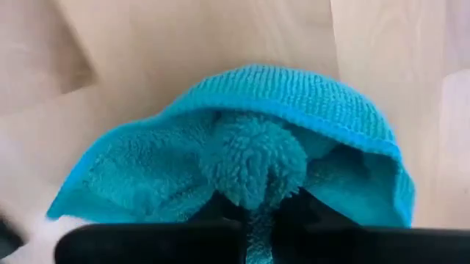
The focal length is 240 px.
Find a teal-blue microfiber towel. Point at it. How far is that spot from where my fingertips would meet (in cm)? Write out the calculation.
Where the fingertips would meet: at (259, 174), depth: about 10.9 cm
Teal-blue microfiber towel: at (269, 131), depth: about 7.1 cm
Ahead = object depth - fingertip depth = 7.1 - 10.9 = -3.8 cm
Right of the fingertips: about -0.1 cm
Down from the fingertips: about -1.9 cm
Distance = sqrt(ahead^2 + right^2 + down^2) = sqrt((-3.8)^2 + (-0.1)^2 + (-1.9)^2) = 4.2 cm
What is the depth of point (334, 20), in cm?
9.3
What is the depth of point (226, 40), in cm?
9.2
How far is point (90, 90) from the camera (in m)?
0.094
